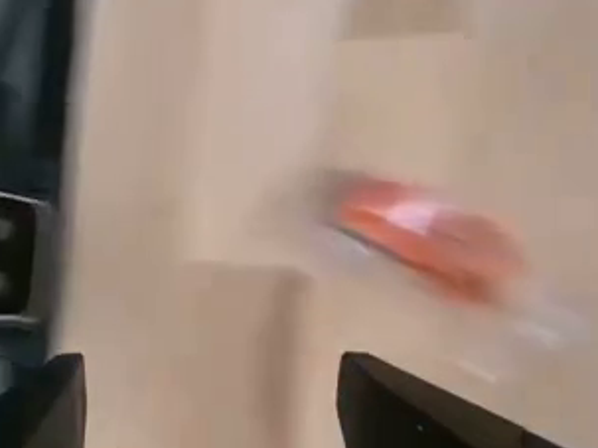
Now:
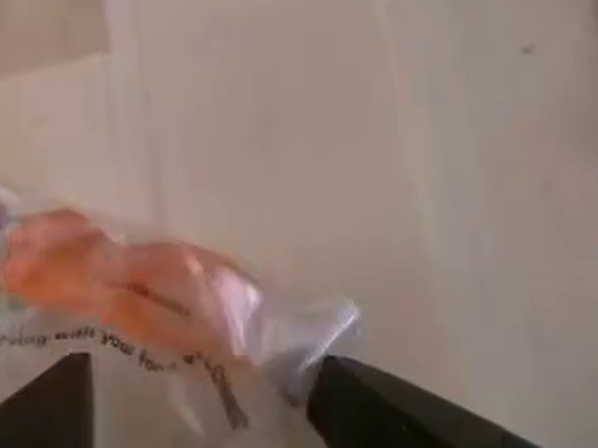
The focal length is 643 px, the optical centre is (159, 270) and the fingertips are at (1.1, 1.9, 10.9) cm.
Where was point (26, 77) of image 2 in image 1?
[387, 46]
